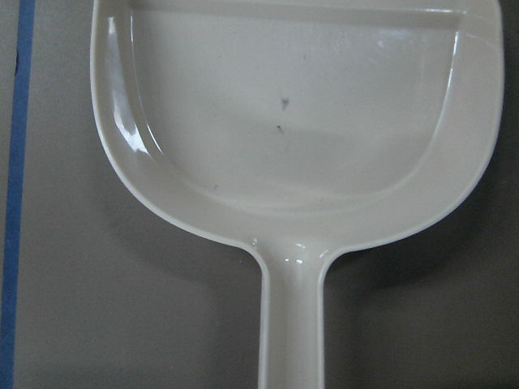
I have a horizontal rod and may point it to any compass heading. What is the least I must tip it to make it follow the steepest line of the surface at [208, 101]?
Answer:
~2°
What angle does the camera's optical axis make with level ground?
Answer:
~90°
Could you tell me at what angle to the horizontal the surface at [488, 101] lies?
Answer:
~47°
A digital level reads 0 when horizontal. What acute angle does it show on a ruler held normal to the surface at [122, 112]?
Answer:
~50°
